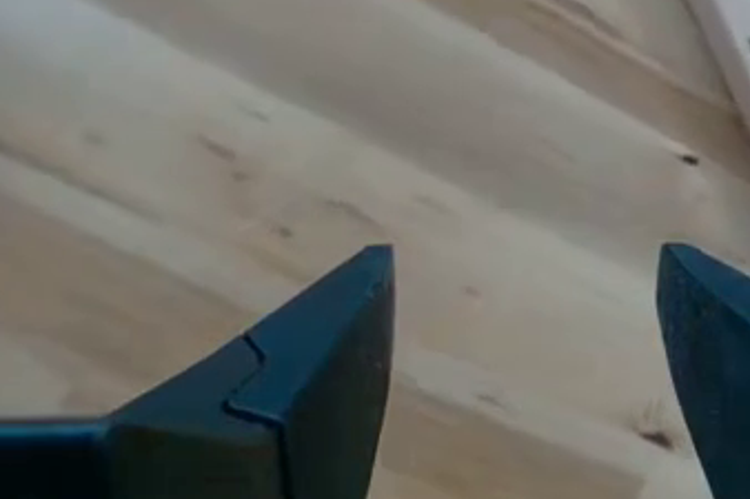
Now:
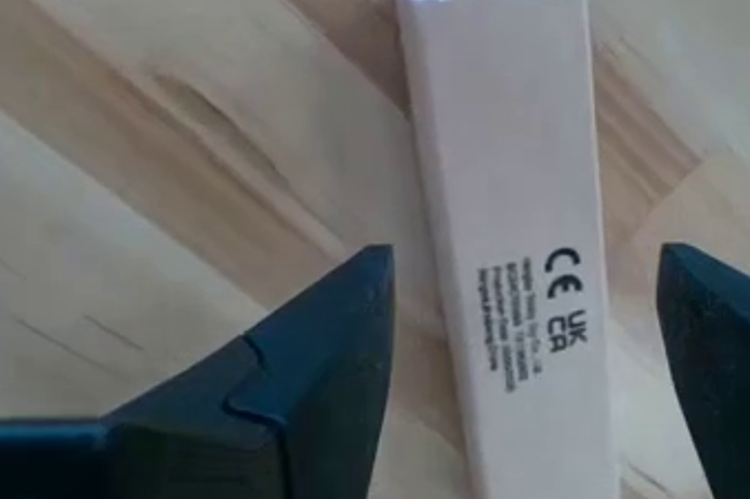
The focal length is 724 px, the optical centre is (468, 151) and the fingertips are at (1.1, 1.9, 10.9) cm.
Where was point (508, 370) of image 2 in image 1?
out of view
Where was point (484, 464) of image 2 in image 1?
out of view
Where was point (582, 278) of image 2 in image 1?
out of view
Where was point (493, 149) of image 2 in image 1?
out of view
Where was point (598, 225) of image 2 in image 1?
out of view
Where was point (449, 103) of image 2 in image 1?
out of view
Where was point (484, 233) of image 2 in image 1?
[743, 15]
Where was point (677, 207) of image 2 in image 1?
out of view
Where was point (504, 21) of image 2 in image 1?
out of view
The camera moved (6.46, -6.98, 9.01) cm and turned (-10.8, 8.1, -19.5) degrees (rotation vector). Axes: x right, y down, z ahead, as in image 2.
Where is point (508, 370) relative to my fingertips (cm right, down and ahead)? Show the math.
Same point in image 1: out of view, so can't triangulate
Depth: about 13.5 cm
Right of the camera = (x - centre x) * depth / focal length = (508 - 468) * 13.5 / 724 = 0.7 cm
Down from the camera = (y - centre y) * depth / focal length = (370 - 151) * 13.5 / 724 = 4.1 cm
Offset = (right, down, depth) - fingertips = (0.7, 4.1, 13.5) - (1.1, 1.9, 10.9) = (-0.4, 2.2, 2.6) cm
Between the fingers? no
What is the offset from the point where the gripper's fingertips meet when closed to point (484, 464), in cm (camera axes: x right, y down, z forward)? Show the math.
Same point in image 1: out of view, so can't triangulate
Depth: about 14.1 cm
Right of the camera = (x - centre x) * depth / focal length = (484 - 468) * 14.1 / 724 = 0.3 cm
Down from the camera = (y - centre y) * depth / focal length = (464 - 151) * 14.1 / 724 = 6.1 cm
Offset = (right, down, depth) - fingertips = (0.3, 6.1, 14.1) - (1.1, 1.9, 10.9) = (-0.8, 4.2, 3.2) cm
Between the fingers? no
